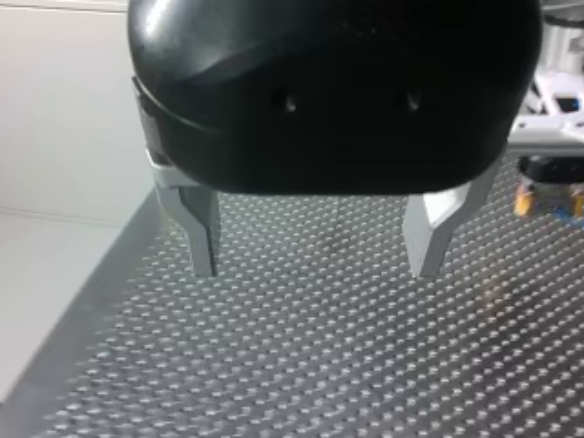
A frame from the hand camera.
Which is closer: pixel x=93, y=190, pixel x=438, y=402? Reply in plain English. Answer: Should be pixel x=438, y=402.
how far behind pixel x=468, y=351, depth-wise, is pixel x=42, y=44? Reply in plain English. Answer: Close to 97.5 cm.
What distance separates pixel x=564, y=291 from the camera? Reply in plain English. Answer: I'd estimate 61.2 cm.
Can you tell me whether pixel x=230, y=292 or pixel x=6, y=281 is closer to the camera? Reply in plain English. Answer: Looks like pixel x=230, y=292.
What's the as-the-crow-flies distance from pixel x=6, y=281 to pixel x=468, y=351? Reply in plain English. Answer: About 154.1 cm apart.
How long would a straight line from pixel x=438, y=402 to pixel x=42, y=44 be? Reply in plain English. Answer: Looks like 145.2 cm.
